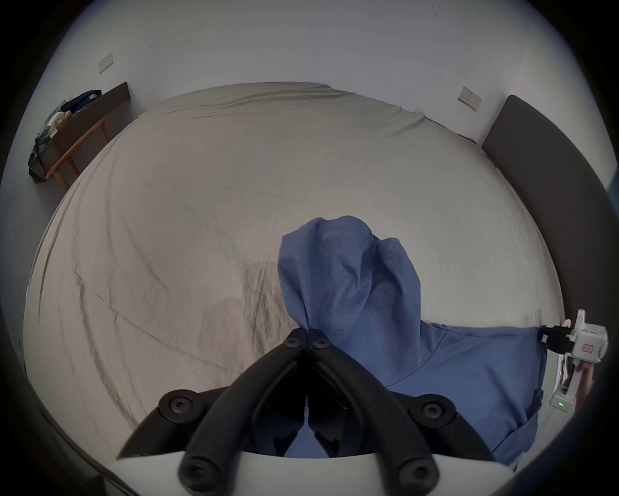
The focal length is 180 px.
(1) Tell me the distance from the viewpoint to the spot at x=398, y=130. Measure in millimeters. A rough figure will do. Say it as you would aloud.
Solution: four hundred seventy millimetres
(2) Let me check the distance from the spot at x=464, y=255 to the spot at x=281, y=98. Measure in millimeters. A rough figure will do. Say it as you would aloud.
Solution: seven hundred millimetres
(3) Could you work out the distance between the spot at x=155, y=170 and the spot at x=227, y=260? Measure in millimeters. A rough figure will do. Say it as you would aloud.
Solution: two hundred eighty-eight millimetres
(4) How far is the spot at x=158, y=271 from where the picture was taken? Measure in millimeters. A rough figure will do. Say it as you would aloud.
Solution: one hundred seventy-four millimetres
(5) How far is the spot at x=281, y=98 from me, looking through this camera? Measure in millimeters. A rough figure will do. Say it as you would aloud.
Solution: five hundred millimetres
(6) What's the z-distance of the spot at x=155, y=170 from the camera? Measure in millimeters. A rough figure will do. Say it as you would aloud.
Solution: two hundred sixty-three millimetres
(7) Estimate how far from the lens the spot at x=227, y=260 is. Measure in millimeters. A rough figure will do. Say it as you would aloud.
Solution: one hundred ninety-four millimetres
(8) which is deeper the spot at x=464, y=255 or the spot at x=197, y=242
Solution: the spot at x=464, y=255
